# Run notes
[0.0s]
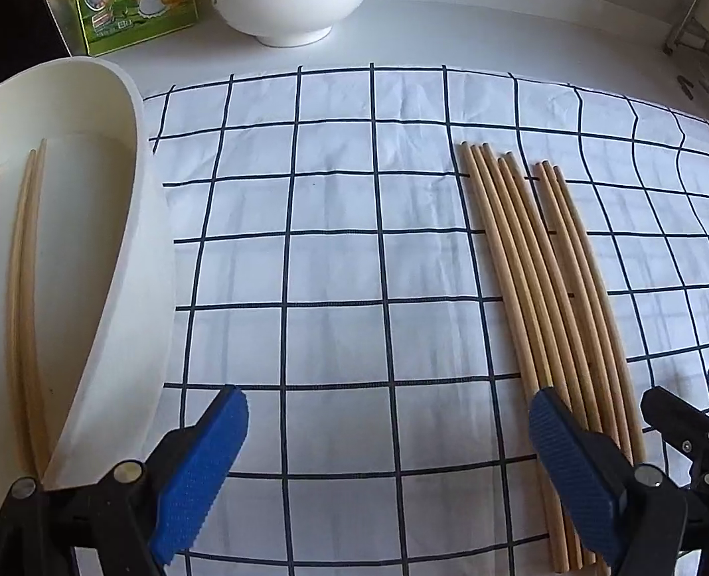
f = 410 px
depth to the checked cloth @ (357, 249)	202 mm
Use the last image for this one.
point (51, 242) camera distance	179 mm
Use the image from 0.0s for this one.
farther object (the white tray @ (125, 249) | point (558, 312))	point (558, 312)
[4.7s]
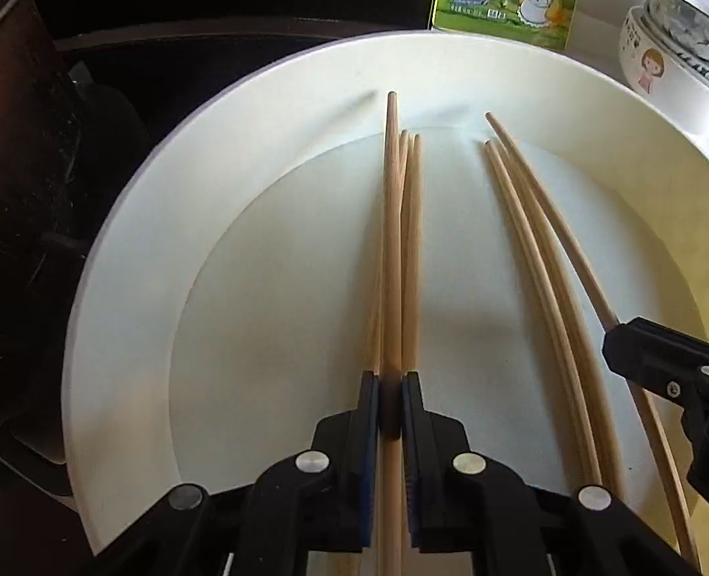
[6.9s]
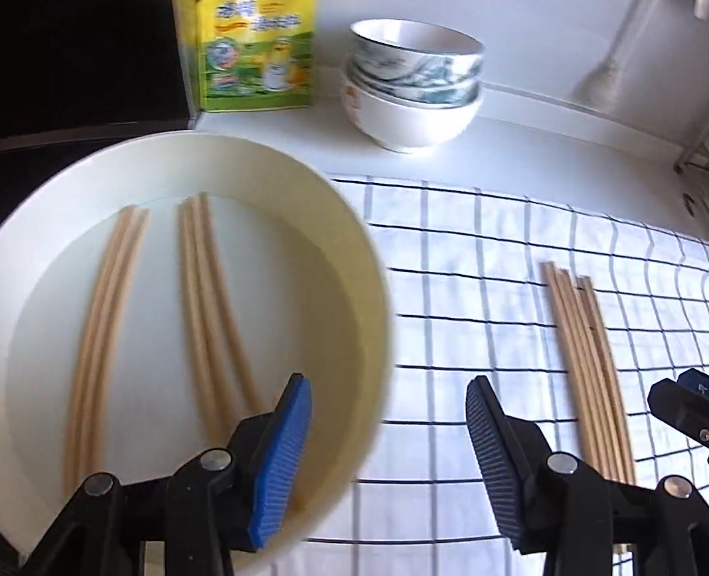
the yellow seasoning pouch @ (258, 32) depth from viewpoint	357 mm
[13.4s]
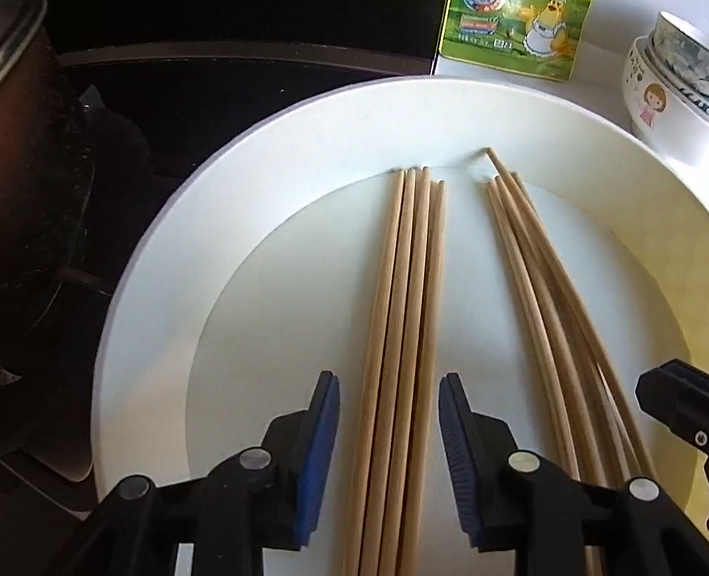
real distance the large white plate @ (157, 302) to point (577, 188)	218 mm
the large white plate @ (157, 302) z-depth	142 mm
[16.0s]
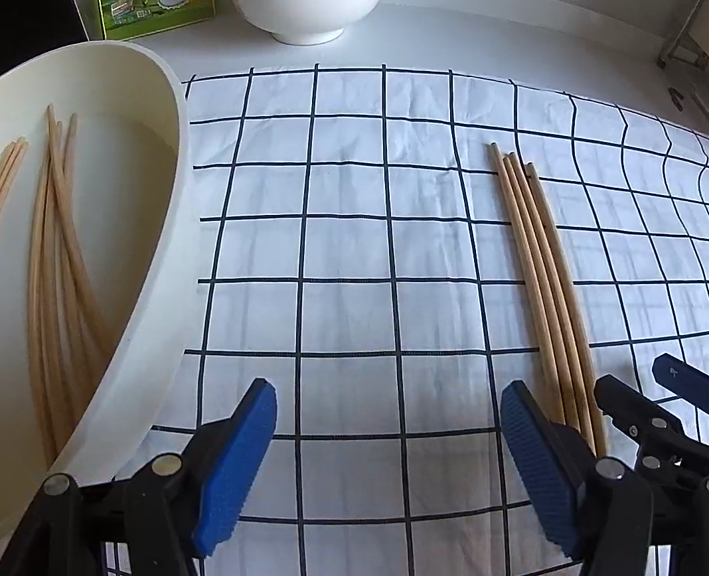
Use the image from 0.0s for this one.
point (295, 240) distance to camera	205 mm
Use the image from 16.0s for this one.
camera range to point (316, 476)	166 mm
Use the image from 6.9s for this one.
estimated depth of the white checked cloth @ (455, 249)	324 mm
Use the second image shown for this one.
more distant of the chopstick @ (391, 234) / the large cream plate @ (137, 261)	the chopstick
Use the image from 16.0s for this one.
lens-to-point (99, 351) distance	161 mm
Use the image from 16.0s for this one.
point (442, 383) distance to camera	186 mm
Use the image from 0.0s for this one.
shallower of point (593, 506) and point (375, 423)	point (593, 506)
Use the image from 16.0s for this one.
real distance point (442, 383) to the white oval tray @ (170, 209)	140 mm
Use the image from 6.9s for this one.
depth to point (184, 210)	293 mm
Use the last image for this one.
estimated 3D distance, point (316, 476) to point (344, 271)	103 mm
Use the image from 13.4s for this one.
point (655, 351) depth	174 mm
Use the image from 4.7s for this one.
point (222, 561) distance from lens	66 mm
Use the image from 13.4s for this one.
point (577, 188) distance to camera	200 mm
